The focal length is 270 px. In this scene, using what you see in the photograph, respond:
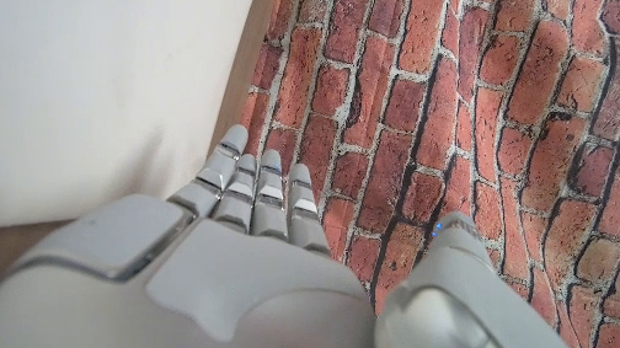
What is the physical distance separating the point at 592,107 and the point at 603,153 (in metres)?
0.09

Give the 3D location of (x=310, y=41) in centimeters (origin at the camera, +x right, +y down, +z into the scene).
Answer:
(0.0, -24.2, 53.7)

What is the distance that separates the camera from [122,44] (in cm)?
13.6

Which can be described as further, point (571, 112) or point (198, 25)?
point (571, 112)

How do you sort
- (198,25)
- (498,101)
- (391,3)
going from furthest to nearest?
1. (498,101)
2. (391,3)
3. (198,25)

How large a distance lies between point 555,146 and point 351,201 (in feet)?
1.39

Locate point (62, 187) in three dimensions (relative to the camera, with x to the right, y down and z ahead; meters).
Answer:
(-0.116, 0.006, 0.123)

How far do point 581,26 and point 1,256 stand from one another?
856 mm

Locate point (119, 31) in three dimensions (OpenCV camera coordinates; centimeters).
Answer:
(-9.5, -6.6, 13.2)

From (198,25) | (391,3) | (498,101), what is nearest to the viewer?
(198,25)

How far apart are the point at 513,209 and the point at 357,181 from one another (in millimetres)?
334

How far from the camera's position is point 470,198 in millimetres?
537

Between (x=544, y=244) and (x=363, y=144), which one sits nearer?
(x=363, y=144)

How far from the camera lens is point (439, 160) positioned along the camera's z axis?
1.710 ft

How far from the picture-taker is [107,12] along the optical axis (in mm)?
122

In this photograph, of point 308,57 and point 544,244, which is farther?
point 544,244

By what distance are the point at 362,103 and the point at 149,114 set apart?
1.371 feet

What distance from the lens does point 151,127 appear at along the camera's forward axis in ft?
0.60

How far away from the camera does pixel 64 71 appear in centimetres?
10.8

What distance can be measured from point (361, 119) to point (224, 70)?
0.981 feet

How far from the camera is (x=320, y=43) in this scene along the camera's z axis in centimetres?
53.4

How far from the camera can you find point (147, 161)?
0.623ft

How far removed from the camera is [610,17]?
1.890 ft
